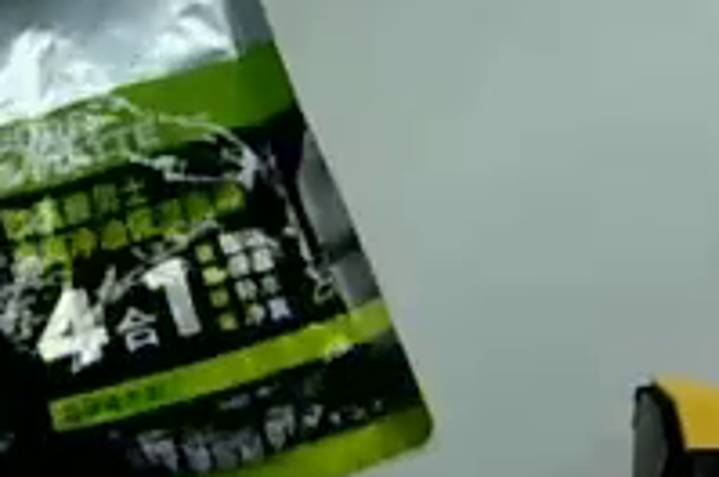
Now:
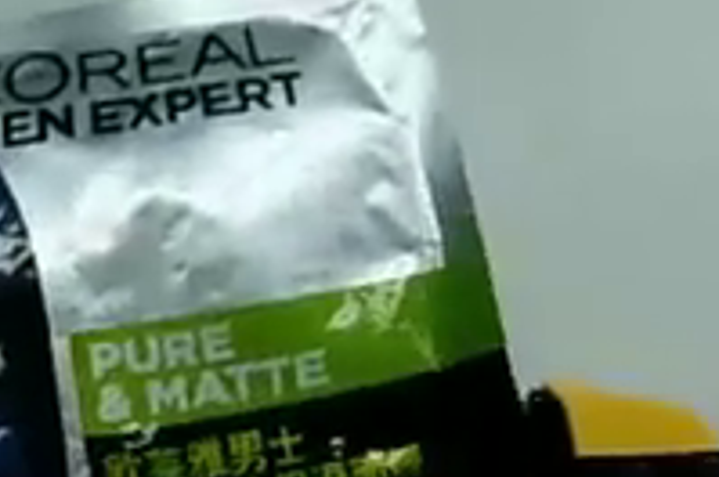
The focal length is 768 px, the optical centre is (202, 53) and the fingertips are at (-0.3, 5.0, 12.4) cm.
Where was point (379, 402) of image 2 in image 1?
[202, 151]
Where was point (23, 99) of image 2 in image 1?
out of view
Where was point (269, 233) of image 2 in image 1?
[113, 45]
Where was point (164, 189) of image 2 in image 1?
[38, 28]
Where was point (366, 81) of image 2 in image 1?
out of view
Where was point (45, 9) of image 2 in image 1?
out of view
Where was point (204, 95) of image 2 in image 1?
out of view
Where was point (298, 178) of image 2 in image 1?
[131, 7]
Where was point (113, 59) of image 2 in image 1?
out of view
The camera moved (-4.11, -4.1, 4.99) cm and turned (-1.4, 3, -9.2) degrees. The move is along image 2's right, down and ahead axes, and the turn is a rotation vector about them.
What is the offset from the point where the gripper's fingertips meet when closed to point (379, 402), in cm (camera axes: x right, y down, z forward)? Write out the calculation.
Match in image 1: (202, 151)
Lens distortion: too large to triangulate
Estimated depth ≈ 11.5 cm
Right of the camera ≈ 2.9 cm
Down from the camera ≈ 5.7 cm
Offset = (right, down, depth) − fingertips = (2.9, 5.7, 11.5) − (-0.3, 5.0, 12.4) = (3.2, 0.7, -0.9) cm
Would the fingertips close on that exact spot? maybe
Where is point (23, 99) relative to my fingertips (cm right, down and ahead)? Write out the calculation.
Match in image 1: out of view, so can't triangulate
Estimated depth ≈ 14.0 cm
Right of the camera = (x − centre x) × depth / focal length = (23 − 202) × 14.0 / 768 = -3.3 cm
Down from the camera = (y − centre y) × depth / focal length = (99 − 53) × 14.0 / 768 = 0.8 cm
Offset = (right, down, depth) − fingertips = (-3.3, 0.8, 14.0) − (-0.3, 5.0, 12.4) = (-3.0, -4.2, 1.6) cm
Would the fingertips close on that exact spot? no
